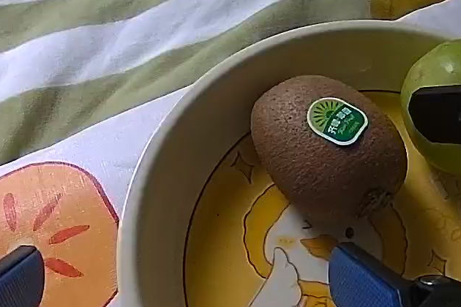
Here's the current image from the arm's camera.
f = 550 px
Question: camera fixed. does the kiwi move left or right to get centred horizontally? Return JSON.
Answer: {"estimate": "left"}

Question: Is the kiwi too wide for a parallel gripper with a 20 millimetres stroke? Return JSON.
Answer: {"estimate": true}

